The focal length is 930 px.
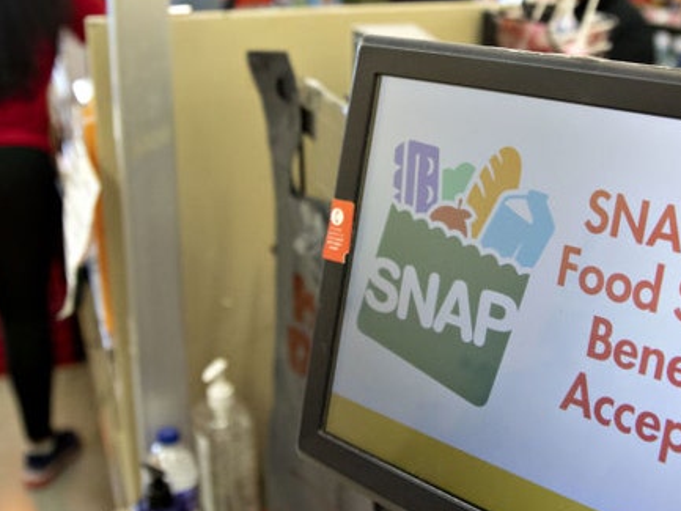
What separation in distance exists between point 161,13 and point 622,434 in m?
1.07

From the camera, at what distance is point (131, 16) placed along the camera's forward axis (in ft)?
4.84

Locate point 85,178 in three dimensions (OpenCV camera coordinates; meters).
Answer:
(-0.45, -0.14, 1.70)

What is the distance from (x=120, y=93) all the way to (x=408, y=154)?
797mm

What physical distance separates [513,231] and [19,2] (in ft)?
5.48

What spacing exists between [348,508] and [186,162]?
78 centimetres

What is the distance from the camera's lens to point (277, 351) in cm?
148

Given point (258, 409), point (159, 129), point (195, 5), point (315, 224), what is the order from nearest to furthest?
1. point (315, 224)
2. point (159, 129)
3. point (258, 409)
4. point (195, 5)

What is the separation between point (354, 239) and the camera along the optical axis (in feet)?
2.94

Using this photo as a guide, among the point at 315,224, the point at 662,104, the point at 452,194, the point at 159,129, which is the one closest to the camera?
the point at 662,104

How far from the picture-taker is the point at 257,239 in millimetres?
1904

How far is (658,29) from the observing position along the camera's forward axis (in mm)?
5120

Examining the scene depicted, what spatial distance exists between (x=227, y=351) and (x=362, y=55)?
1.18 m

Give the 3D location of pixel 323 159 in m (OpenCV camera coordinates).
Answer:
(-0.02, -0.14, 1.32)

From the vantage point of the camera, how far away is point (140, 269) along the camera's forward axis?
63.1 inches

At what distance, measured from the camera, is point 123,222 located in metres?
1.65

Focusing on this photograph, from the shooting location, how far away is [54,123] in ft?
10.2

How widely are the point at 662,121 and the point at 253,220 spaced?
1.29m

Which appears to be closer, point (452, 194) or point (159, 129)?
point (452, 194)

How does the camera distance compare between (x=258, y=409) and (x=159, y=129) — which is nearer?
(x=159, y=129)

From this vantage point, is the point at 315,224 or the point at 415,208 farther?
the point at 315,224

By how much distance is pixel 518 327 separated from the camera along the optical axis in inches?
30.2

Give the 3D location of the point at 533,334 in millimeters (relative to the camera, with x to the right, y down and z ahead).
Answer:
(161, 65, 757)
